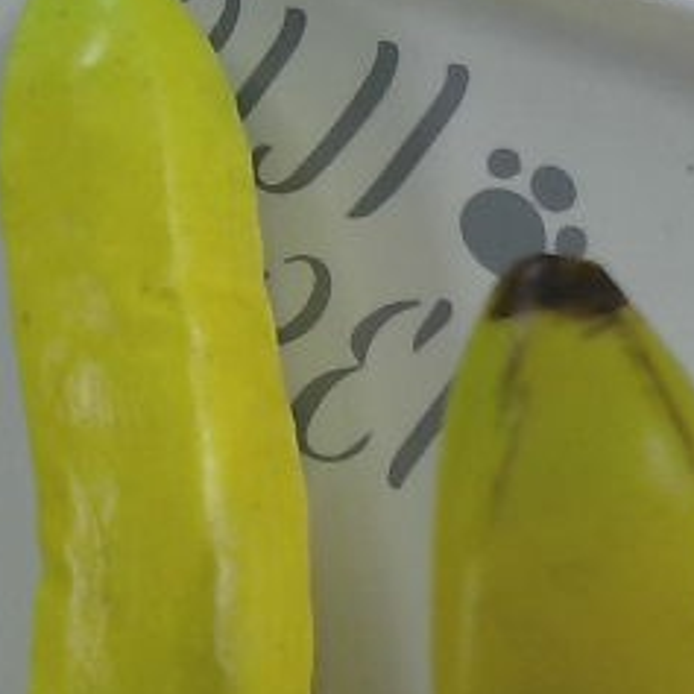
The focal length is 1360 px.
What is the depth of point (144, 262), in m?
0.188
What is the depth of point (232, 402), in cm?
18.8
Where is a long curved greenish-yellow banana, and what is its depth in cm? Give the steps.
Position in the image: (174, 613)
Opposite edges: (24, 394), (282, 387)
Apparent size = √((282 - 24)² + (394 - 387)²) = 258 px
True size ≈ 3.6 cm
Distance = focal length × true size / apparent size = 1360 × 3.6 / 258 = 19.0 cm
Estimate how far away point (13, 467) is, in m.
0.220
